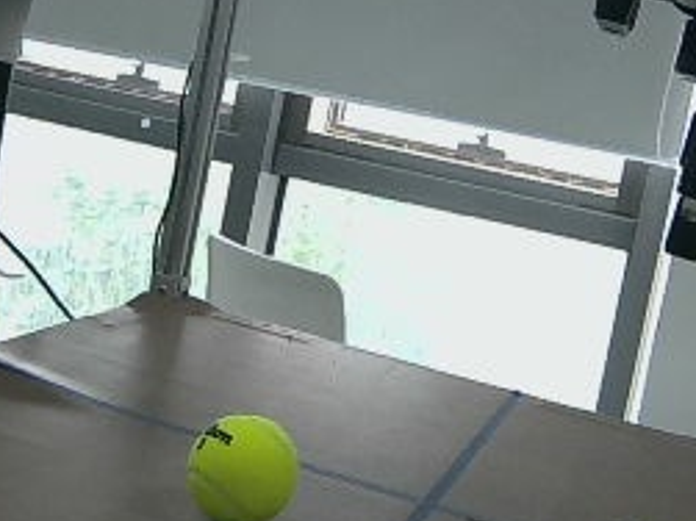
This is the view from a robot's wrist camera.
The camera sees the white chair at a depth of 218.1 cm.
